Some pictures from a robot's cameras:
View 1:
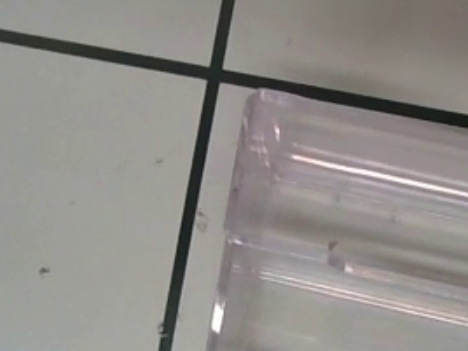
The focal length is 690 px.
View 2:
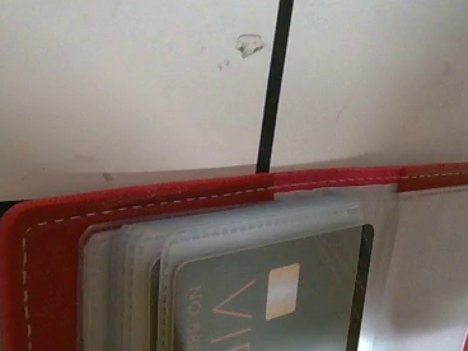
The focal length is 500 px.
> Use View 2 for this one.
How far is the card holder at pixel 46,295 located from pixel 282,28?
6.8 cm
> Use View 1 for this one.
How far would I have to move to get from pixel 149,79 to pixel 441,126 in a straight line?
8.8 cm
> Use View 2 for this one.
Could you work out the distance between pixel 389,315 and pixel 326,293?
3.8 cm
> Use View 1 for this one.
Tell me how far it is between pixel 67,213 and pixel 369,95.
9.9 cm
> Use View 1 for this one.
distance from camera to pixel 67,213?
21.9 cm
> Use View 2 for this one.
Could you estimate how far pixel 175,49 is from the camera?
8.8 cm
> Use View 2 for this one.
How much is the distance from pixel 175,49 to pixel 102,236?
3.5 cm
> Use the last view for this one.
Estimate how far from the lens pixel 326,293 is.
11.2 cm
